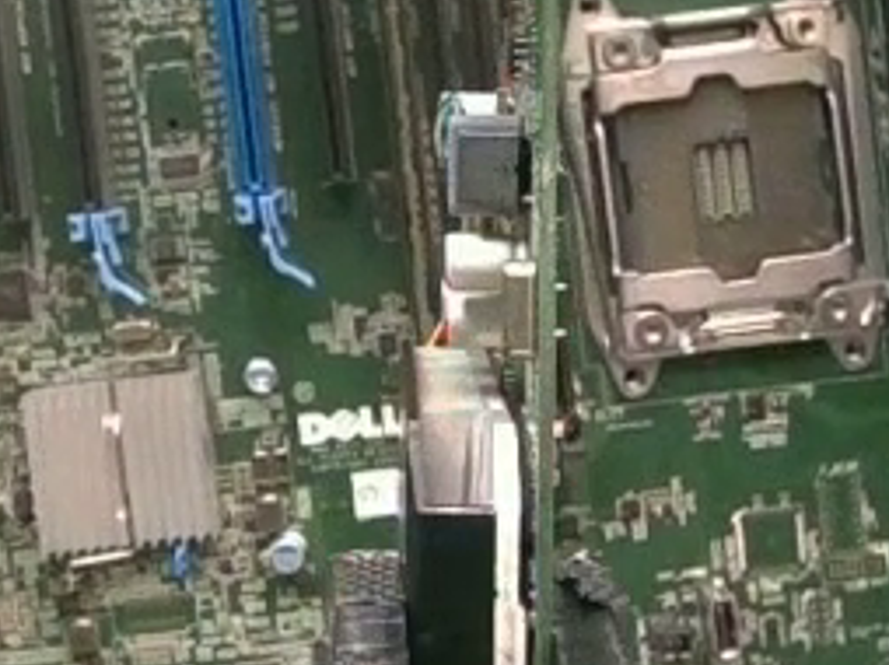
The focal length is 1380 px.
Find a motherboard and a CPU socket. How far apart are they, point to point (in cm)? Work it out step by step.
Motherboard: at (148, 61), depth ≈ 34.6 cm
CPU socket: at (715, 124), depth ≈ 34.3 cm
Gap across the image ≈ 14.2 cm
Depth gap = 34.6 - 34.3 = 0.3 cm
Total distance = √(gap across the image² + depth gap²) = √(14.2² + 0.3²) = 14.2 cm
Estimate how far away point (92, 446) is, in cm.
33.9
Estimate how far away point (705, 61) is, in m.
0.341
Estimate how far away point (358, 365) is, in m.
0.346
